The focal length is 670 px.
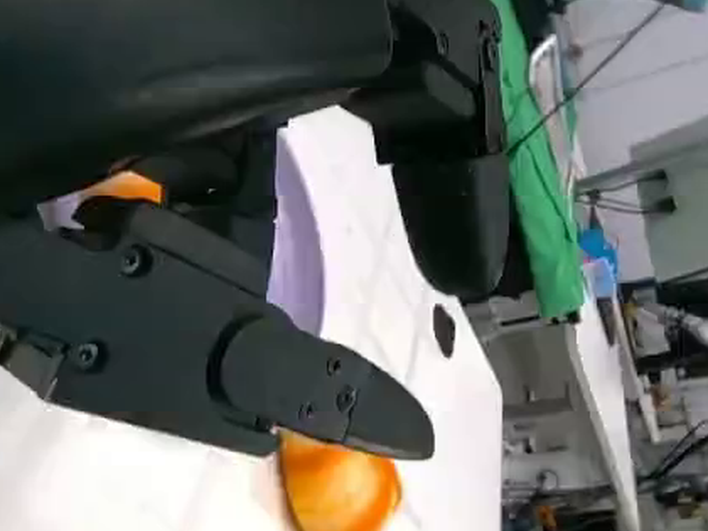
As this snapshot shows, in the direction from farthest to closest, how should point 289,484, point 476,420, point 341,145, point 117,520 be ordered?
1. point 476,420
2. point 341,145
3. point 289,484
4. point 117,520

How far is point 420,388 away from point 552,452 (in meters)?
2.310

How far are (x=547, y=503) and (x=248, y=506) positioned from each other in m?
2.485

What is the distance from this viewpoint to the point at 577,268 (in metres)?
1.033

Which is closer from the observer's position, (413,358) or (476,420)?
(413,358)

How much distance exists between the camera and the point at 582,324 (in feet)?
3.970

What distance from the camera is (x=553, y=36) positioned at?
1.187m

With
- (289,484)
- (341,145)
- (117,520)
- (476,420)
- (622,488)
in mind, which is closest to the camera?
(117,520)

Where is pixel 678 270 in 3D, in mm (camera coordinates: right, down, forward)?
(660, 11, 1305)

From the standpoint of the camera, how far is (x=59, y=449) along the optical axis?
264 millimetres

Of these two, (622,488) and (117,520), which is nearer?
(117,520)

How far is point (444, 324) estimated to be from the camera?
709 millimetres

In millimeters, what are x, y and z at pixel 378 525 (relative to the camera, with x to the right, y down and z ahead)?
(15, 155, 397)

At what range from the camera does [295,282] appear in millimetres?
420

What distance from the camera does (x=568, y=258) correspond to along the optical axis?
1.010 metres

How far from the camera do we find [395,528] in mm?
492

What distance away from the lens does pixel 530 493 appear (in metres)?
2.588

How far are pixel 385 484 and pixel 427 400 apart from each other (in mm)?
217

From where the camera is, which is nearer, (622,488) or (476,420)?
(476,420)

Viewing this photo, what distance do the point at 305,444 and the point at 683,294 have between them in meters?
2.584

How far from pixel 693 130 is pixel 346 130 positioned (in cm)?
128.2

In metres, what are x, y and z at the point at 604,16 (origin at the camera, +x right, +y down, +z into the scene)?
(0.752, -0.755, 1.928)

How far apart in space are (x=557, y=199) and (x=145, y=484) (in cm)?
84.3
